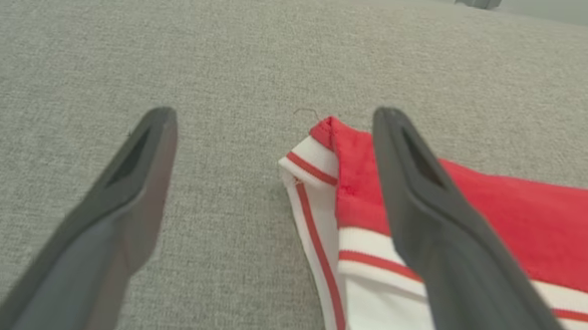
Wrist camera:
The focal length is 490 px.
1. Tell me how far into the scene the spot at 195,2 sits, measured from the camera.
roughly 35.2 centimeters
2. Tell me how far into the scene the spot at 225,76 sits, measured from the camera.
roughly 28.8 centimeters
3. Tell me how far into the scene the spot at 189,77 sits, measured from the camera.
roughly 28.0 centimeters
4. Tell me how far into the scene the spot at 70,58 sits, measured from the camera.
roughly 27.6 centimeters
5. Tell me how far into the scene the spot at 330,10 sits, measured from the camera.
roughly 38.4 centimeters
